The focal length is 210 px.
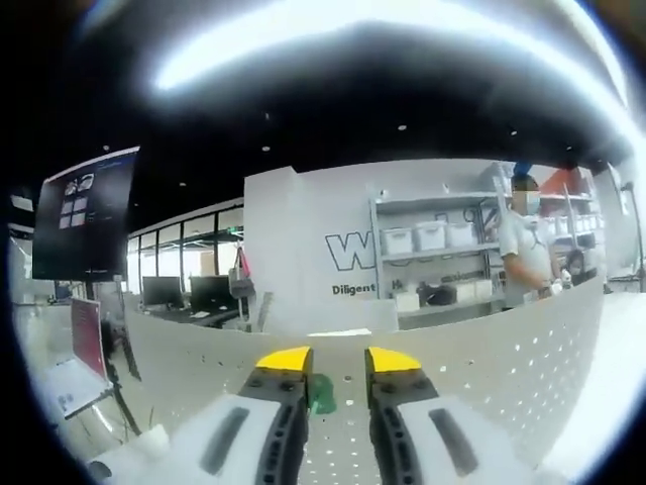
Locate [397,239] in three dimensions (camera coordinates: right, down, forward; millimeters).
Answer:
(594, -81, 2016)

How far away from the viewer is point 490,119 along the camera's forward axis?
67.91 inches

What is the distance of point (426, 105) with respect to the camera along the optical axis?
1.72m

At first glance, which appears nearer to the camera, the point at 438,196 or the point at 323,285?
the point at 438,196

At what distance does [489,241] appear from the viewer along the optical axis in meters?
2.30

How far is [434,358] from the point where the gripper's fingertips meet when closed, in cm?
7.3

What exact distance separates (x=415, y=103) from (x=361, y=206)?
145.6 cm

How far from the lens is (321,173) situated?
9.332 ft

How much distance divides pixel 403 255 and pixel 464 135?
6.023ft

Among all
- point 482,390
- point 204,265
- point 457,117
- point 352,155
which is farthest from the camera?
point 204,265

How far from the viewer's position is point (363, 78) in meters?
1.44

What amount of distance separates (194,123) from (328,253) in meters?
2.28

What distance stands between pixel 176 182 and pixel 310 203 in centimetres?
223.4

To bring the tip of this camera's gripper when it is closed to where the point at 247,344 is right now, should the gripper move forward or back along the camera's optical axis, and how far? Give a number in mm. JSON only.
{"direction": "forward", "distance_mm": 36}

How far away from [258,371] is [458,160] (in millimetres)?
3369

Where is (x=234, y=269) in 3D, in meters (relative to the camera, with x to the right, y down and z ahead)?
(-1.284, 0.266, 2.489)

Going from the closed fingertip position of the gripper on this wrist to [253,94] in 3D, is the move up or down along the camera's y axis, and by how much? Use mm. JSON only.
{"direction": "up", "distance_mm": 1485}

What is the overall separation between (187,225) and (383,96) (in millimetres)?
4374

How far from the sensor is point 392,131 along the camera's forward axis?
216.8cm

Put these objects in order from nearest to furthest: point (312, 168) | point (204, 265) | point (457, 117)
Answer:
1. point (457, 117)
2. point (312, 168)
3. point (204, 265)

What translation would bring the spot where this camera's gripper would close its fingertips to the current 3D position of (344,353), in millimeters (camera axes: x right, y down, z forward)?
(-5, 25, 23)

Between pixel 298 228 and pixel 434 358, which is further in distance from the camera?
pixel 298 228

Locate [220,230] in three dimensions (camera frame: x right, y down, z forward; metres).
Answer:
(-2.201, -0.332, 3.648)

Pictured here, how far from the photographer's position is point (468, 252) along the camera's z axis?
1.98 meters

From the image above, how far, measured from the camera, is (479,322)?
0.443ft

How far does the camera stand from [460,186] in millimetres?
2524
